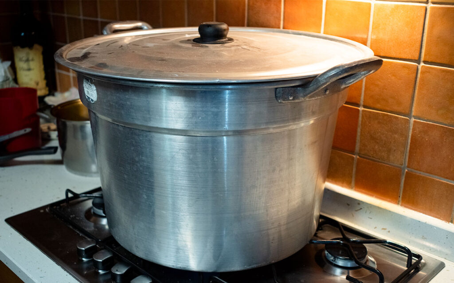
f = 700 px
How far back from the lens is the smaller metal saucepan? Close to 138 centimetres.
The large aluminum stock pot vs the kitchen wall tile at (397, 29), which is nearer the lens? The large aluminum stock pot, by the look of it.
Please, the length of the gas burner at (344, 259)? About 10 centimetres.
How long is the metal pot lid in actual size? Somewhere around 46 centimetres.
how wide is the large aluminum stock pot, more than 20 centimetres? yes
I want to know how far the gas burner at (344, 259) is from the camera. Approximately 107 centimetres.
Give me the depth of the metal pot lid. Looks like 99 centimetres.
